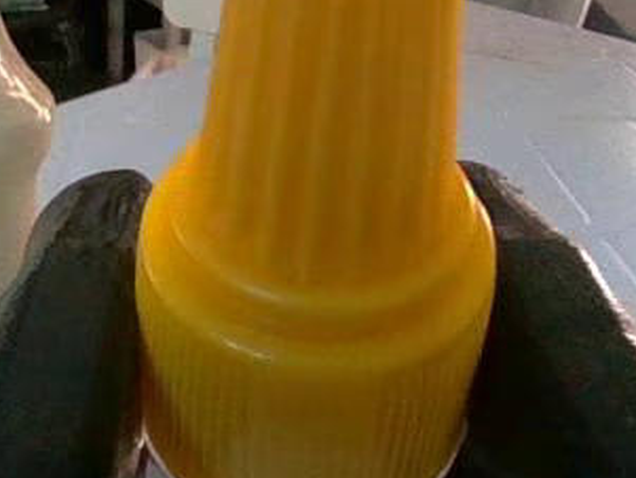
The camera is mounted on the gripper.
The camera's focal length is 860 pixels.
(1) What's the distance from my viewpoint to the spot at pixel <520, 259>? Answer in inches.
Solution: 2.9 in
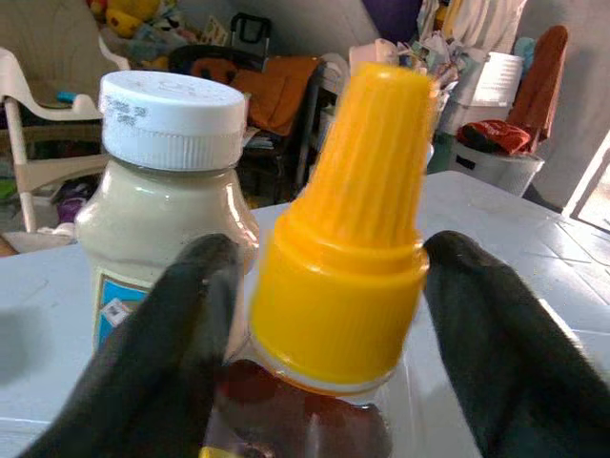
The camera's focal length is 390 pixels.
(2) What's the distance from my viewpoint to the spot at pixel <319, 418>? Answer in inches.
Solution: 3.0 in
